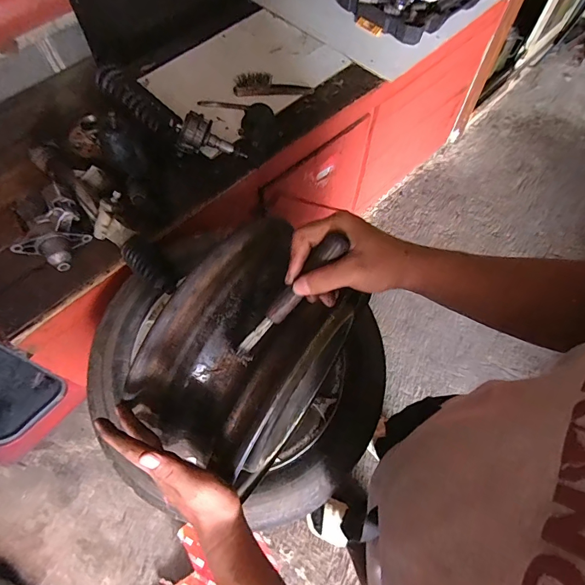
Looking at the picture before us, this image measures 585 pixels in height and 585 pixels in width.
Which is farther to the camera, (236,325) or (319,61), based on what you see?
(319,61)

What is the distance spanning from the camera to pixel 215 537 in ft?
1.122

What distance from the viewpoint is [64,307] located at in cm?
78.0

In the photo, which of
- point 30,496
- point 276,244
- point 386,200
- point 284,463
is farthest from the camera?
point 386,200

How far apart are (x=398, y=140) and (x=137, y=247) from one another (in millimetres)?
1297

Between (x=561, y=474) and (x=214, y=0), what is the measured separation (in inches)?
58.14

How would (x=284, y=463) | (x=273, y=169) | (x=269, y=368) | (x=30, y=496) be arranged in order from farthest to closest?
(x=30, y=496)
(x=273, y=169)
(x=284, y=463)
(x=269, y=368)

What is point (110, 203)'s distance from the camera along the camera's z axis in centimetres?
76.2

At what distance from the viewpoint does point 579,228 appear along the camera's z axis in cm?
171.7

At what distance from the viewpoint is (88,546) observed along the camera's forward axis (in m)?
1.237

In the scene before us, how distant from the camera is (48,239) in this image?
0.764 meters

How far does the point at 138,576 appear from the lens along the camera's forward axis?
1.219 m

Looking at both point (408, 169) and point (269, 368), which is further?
point (408, 169)

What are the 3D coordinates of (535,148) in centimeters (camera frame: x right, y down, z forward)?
(118.3, -70.0, 187.7)

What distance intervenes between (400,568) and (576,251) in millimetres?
1850

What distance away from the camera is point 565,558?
0.188m

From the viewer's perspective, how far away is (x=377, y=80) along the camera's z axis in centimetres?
107.7

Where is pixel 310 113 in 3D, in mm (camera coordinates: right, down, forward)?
(47, -469, 1007)

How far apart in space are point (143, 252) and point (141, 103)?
17.33 inches

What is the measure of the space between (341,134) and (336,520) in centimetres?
111.4

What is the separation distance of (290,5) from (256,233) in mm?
1082

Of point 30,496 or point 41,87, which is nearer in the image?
point 41,87

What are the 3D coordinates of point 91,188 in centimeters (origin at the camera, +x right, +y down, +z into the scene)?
(-44.6, -23.1, 85.7)
